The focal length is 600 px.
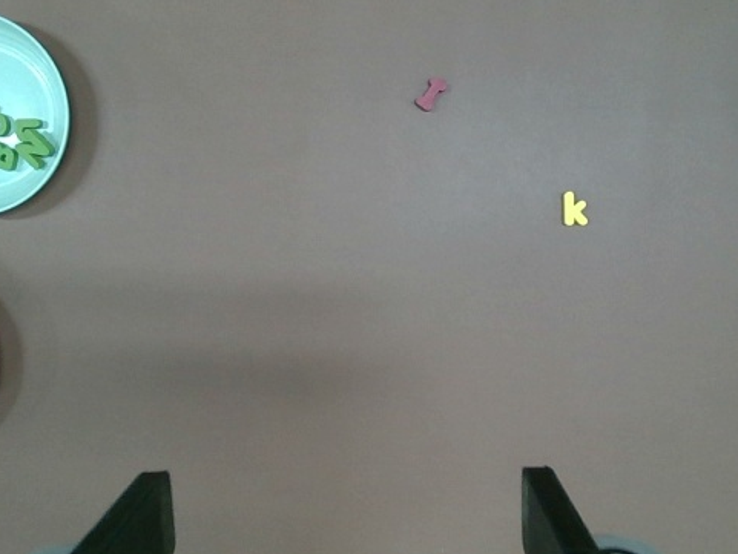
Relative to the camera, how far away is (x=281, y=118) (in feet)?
1.94

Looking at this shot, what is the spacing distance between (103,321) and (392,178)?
331 mm

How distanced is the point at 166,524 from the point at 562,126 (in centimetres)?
53.6

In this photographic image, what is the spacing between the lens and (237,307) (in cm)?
61.2

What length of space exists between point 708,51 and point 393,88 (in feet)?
1.02

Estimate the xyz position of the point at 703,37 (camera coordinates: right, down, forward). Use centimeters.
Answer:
(32.8, -23.5, 56.0)

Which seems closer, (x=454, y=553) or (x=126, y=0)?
(x=126, y=0)

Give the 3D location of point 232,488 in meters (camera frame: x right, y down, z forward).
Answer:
(-0.143, 0.222, 0.632)

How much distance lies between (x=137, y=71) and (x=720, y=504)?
0.74 m

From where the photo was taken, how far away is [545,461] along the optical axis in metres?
0.61

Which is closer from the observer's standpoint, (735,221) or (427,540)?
(735,221)

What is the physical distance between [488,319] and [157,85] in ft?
1.34

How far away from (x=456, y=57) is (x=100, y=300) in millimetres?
437

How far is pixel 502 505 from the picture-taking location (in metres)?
0.62

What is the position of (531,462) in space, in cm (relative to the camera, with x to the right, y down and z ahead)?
(16.8, 19.2, 61.3)

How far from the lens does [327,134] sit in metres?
0.59

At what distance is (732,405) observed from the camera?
0.60 metres

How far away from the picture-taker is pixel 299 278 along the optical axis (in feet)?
1.99

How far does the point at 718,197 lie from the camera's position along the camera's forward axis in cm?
57.6

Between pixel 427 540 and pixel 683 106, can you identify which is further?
pixel 427 540

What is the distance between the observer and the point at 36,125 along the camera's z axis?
1.950ft
